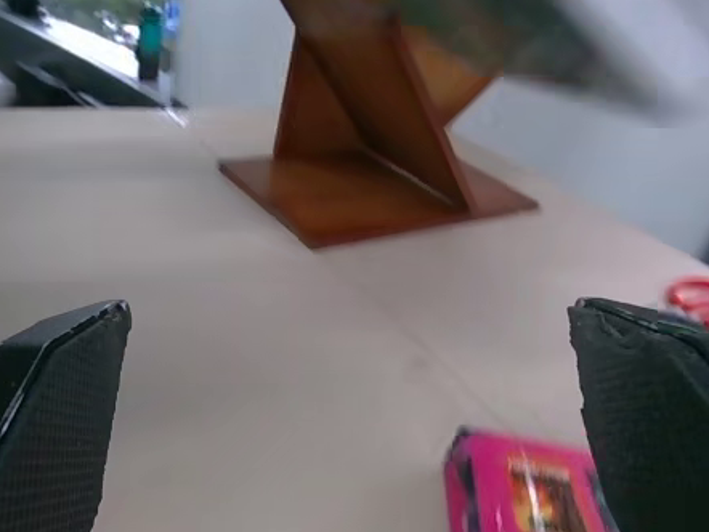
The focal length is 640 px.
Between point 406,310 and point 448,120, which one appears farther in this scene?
point 448,120

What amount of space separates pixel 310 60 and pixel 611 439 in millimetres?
561

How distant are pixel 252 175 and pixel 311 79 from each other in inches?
4.69

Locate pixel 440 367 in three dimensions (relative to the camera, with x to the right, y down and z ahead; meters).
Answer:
(0.051, 0.061, 0.391)

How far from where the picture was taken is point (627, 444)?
3.47 inches

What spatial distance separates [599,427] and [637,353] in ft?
0.052

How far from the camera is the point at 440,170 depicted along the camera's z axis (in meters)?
0.586

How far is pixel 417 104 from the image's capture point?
0.524m

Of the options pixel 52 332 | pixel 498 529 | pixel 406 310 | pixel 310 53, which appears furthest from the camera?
pixel 310 53

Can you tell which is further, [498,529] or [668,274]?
[668,274]

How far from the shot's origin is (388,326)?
418 mm

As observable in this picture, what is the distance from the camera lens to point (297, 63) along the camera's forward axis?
0.595 meters

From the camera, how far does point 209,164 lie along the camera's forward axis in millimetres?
596

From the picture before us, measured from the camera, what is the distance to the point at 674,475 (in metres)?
0.077

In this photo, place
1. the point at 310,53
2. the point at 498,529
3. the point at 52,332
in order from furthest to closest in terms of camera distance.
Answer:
the point at 310,53 → the point at 498,529 → the point at 52,332

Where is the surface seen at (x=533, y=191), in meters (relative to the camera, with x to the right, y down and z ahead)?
(0.190, -0.080, 0.697)

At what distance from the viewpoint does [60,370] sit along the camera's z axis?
0.242 feet

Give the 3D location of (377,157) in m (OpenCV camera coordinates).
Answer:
(0.024, -0.115, 0.674)

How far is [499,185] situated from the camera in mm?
681

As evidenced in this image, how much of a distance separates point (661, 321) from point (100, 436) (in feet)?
0.253

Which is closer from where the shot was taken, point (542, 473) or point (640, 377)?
point (640, 377)

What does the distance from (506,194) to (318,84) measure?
0.719ft
